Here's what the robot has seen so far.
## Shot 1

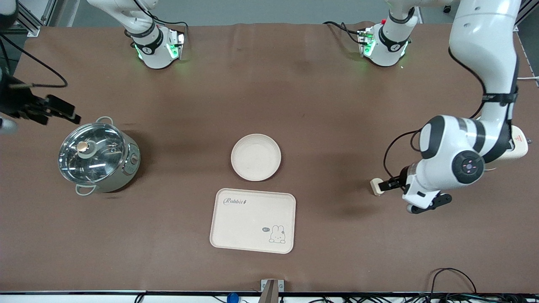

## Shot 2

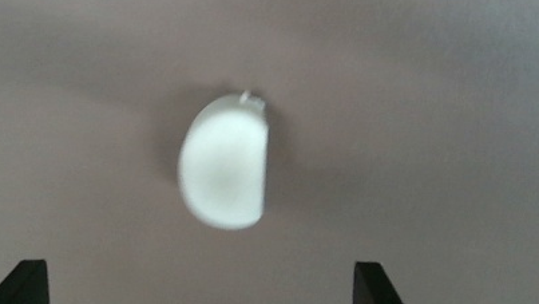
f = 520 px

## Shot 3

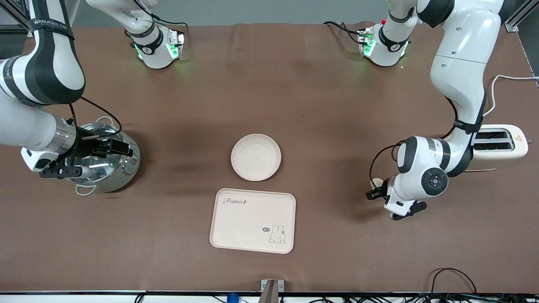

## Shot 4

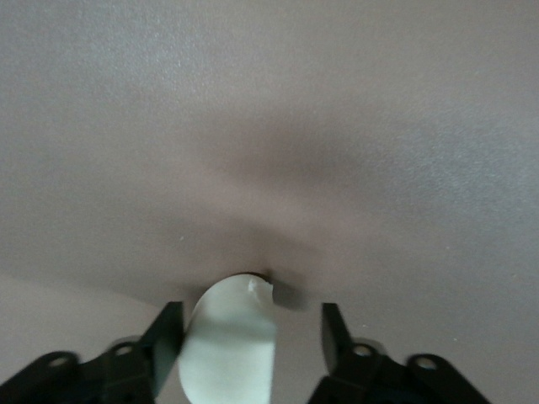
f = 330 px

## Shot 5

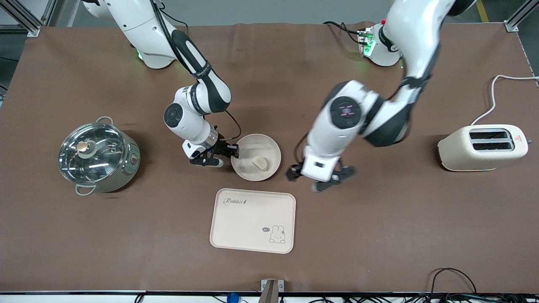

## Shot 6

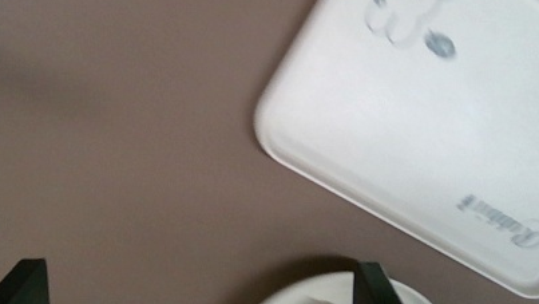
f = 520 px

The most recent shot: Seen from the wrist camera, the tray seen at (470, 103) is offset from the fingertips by 0.193 m right.
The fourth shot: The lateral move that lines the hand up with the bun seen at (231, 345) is 0.006 m left.
